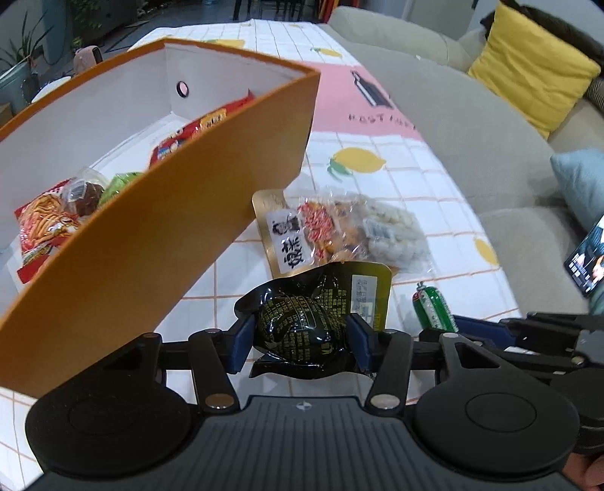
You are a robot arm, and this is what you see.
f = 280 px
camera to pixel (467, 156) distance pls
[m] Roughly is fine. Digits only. 0.40
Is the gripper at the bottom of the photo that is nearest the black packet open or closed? It is open, with its two fingers spread apart around the packet.
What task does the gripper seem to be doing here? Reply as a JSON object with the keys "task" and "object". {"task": "picking up or placing a packet on the table beside a box", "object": "shiny black packet"}
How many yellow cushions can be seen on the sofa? There is one yellow cushion on the sofa.
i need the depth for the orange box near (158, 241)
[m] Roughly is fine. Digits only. 0.14
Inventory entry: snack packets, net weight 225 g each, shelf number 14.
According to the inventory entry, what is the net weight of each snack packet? 225 g each
